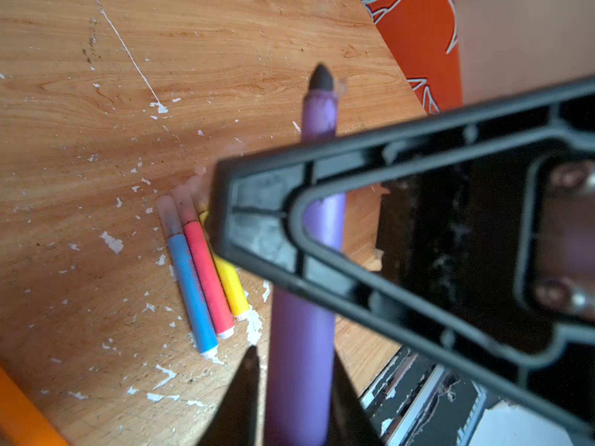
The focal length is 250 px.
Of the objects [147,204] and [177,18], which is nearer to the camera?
[147,204]

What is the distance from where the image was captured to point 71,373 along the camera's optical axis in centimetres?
16.5

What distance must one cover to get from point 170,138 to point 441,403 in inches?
16.76

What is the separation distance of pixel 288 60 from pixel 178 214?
0.295 m

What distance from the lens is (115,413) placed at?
0.171 metres

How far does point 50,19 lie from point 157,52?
9.3 centimetres

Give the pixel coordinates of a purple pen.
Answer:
[322, 228]

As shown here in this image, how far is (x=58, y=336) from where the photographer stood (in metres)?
0.167

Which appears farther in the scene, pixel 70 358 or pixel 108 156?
pixel 108 156

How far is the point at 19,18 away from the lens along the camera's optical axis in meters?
0.212

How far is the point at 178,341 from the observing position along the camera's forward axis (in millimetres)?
202

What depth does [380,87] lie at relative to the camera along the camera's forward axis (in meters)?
0.502

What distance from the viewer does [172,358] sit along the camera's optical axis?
197 mm

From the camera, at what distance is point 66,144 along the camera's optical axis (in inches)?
7.95

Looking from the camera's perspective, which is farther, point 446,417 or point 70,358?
point 446,417

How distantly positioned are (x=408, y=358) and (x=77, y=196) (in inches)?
15.10

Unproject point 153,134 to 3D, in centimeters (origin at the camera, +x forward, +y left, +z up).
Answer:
(24.2, 14.5, 8.3)

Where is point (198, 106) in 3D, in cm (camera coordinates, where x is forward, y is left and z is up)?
(27.8, 11.4, 12.5)
